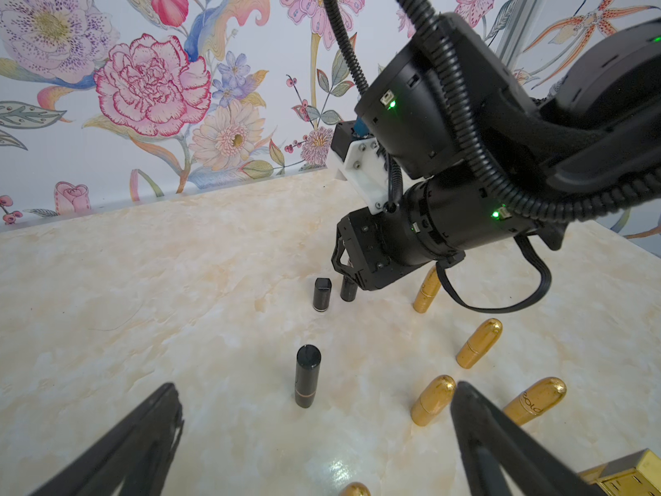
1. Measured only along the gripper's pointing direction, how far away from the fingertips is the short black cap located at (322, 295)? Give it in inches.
Ignoring sideways offset, the short black cap located at (322, 295) is ahead of the fingertips along the gripper's axis by 8.0 in.
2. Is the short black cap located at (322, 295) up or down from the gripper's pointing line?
To aim directly at the short black cap located at (322, 295), the end effector must shift, in its own frame, down.
